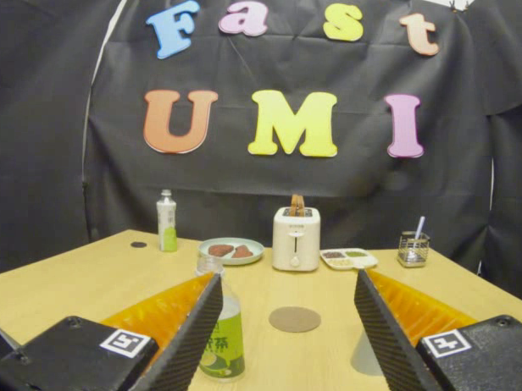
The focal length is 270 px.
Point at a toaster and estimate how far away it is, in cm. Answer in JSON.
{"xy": [295, 245], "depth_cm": 65.6}
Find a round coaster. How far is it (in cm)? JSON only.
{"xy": [291, 317], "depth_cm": 41.4}
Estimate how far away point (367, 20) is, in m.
0.997
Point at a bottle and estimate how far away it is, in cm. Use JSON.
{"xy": [167, 206], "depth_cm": 70.9}
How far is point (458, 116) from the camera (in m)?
0.989
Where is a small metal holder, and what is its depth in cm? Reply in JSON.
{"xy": [411, 244], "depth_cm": 69.4}
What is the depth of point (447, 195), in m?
0.973
